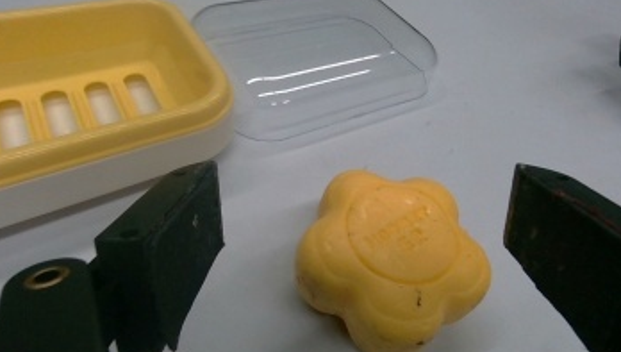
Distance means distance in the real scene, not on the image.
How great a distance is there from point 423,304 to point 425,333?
0.035 ft

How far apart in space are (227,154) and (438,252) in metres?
0.146

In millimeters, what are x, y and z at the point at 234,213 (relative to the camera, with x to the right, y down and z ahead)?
(-43, 21, 226)

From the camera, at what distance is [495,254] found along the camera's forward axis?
0.737 ft

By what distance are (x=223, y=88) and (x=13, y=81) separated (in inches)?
5.21

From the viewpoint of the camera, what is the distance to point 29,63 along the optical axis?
0.242 meters

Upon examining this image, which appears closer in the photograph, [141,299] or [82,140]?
[141,299]

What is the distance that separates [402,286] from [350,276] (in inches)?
0.79

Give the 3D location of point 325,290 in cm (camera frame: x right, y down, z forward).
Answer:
(0.6, 4.6, 15.9)

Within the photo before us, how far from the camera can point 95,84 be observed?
245 mm

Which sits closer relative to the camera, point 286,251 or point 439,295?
point 439,295

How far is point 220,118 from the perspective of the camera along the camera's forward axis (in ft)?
0.710

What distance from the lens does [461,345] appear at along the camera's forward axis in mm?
191

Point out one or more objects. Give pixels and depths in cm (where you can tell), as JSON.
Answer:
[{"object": "yellow soap dish", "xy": [65, 124]}, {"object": "yellow flower-shaped soap", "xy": [393, 263], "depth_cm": 15.2}]

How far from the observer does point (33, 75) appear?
0.241m

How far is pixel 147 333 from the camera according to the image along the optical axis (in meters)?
0.072

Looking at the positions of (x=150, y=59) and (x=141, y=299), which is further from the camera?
(x=150, y=59)

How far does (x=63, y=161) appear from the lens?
0.186m
